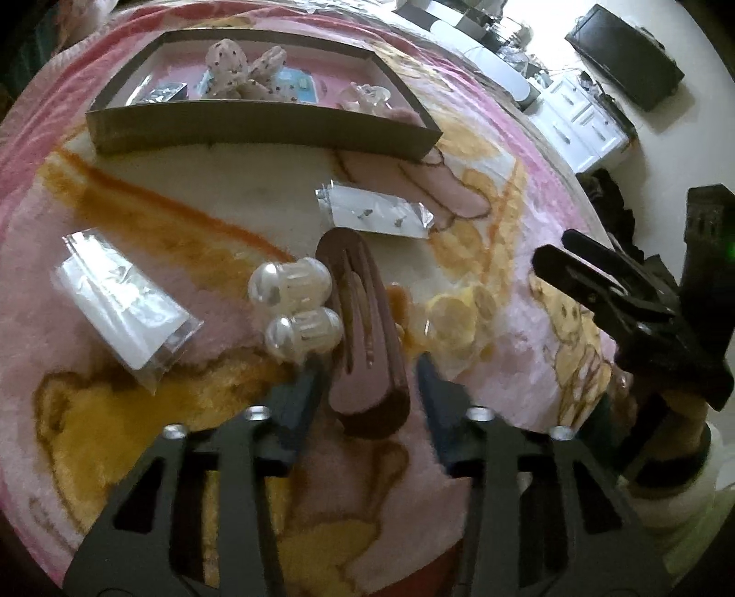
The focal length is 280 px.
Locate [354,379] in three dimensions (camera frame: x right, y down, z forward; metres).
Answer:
(-0.005, 0.033, 0.105)

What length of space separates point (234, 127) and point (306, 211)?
0.087 m

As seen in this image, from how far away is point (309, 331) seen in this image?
0.109 meters

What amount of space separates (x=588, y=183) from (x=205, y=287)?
1611 mm

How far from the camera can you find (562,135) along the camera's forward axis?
3.661 ft

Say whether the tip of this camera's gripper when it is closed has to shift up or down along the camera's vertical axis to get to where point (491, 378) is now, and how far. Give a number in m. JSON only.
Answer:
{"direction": "down", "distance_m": 0.022}

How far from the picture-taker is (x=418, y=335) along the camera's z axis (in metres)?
0.146

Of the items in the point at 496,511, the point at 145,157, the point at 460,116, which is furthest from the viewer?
the point at 460,116

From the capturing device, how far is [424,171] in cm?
25.2

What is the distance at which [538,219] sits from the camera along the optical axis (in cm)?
33.2

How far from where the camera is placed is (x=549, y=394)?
194 mm

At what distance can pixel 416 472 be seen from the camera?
123mm

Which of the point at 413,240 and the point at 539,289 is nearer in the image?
the point at 413,240

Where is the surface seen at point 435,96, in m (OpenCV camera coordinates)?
(0.116, -0.335, 0.388)

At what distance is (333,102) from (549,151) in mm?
720

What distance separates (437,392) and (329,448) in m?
0.057

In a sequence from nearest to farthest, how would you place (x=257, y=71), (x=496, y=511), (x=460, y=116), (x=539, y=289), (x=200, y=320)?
(x=496, y=511) → (x=200, y=320) → (x=257, y=71) → (x=539, y=289) → (x=460, y=116)

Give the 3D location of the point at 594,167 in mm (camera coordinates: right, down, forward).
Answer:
(1203, -665, 1024)

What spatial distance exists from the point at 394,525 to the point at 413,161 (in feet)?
0.945

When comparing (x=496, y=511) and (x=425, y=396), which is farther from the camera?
(x=425, y=396)

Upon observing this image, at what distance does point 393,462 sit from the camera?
0.120 meters

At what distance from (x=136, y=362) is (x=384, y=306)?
0.112 meters

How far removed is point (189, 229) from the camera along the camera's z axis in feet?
0.435

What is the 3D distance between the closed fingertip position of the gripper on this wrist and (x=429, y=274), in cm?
8.6

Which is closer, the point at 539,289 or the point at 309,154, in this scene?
the point at 309,154

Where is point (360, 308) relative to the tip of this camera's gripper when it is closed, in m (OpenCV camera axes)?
(-0.003, -0.027, 0.000)

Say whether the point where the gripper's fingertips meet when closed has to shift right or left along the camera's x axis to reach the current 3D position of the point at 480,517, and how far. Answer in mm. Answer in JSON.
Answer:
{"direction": "right", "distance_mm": 24}
